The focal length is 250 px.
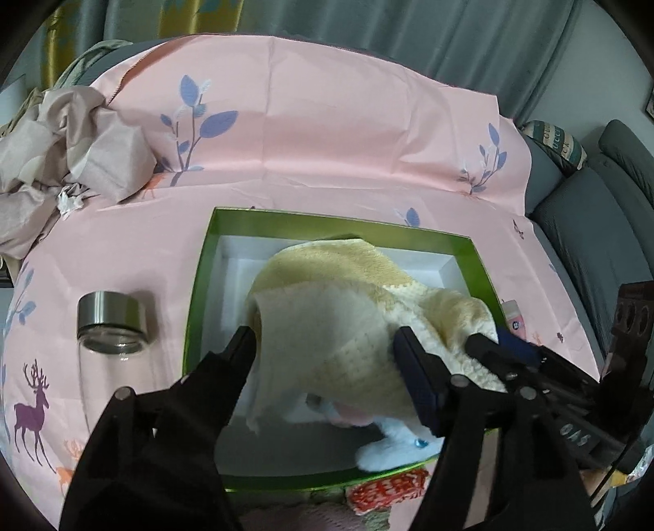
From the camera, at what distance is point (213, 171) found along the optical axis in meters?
0.329

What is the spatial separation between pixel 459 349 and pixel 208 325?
0.180 meters

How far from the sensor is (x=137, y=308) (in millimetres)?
149

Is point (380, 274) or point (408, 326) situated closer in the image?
point (408, 326)

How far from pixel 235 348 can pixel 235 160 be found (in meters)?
0.344

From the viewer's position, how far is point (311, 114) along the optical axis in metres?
0.325

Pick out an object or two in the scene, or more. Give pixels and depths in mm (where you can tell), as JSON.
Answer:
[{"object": "pink cloth", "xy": [327, 135], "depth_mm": 357}, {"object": "green box", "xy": [196, 286], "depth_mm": 146}, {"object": "steel-capped glass bottle", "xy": [110, 327]}]

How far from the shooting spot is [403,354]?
0.096m

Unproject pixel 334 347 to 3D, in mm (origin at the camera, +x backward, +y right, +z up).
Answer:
(-106, 3, -35)

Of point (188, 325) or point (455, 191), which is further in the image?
point (455, 191)

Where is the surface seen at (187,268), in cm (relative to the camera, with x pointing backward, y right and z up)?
(-21.9, -13.8, -0.1)

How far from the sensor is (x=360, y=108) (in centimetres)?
34.0

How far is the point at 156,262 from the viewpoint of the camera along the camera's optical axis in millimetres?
211

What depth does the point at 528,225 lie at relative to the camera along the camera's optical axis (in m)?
0.543

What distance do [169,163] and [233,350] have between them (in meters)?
0.368

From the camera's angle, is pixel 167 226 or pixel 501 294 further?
pixel 501 294

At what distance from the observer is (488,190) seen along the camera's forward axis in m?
0.501

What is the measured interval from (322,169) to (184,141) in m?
0.231
